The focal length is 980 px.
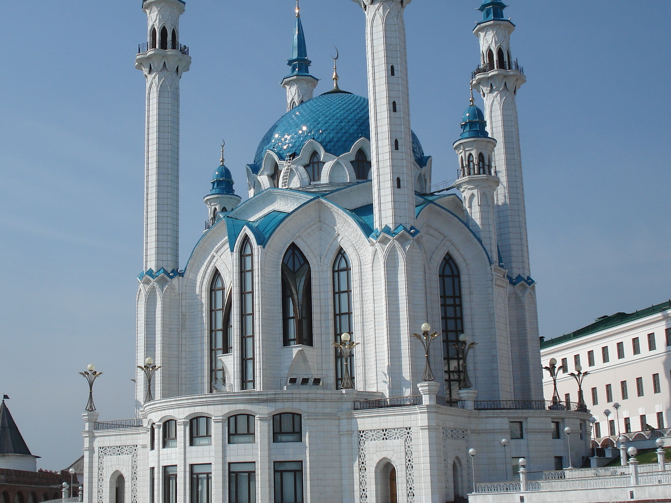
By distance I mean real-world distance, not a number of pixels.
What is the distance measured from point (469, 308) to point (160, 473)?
16.3m

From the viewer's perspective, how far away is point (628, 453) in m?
47.1

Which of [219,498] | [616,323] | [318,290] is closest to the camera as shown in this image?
[219,498]

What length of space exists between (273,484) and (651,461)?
17.0 metres

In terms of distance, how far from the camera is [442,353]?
149ft

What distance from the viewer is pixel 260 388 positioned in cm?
4255

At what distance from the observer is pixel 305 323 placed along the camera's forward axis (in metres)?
44.2

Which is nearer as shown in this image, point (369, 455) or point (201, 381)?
point (369, 455)

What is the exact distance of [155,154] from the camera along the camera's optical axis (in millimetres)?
48449

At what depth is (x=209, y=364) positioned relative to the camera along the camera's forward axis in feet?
151

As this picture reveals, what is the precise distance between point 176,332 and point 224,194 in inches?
548

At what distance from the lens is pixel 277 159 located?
5285 cm

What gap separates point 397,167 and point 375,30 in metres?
6.95

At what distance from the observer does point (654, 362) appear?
189 feet

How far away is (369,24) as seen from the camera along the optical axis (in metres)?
45.6

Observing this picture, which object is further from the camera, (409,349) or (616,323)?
(616,323)

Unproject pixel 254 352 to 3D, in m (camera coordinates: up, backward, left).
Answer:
(-4.52, -43.57, 3.61)

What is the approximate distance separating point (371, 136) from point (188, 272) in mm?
11169

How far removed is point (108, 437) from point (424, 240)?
17.2 m

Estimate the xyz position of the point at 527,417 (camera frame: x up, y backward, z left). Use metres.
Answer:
(-7.05, -42.03, -8.15)

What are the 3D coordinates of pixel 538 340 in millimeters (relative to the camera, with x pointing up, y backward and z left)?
(-4437, -49403, -10101)

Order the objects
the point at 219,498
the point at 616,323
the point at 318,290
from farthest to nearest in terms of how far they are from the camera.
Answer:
1. the point at 616,323
2. the point at 318,290
3. the point at 219,498
